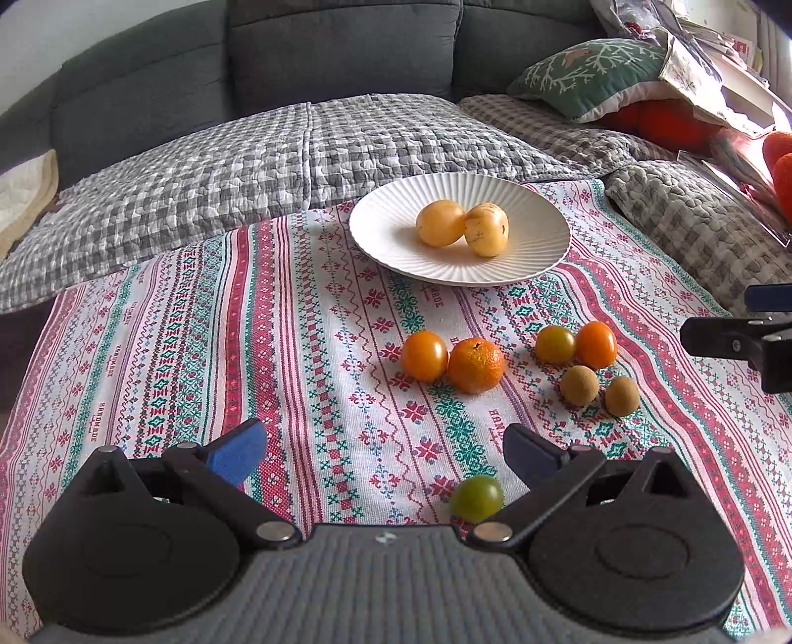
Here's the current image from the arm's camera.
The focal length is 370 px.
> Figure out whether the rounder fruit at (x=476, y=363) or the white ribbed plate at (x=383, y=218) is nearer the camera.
the rounder fruit
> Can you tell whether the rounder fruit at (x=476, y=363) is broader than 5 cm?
no
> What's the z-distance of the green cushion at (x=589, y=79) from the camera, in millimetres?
446 mm
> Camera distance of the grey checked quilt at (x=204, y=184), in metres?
0.413 m
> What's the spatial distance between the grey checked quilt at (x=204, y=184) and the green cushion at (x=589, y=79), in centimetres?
64.2 cm
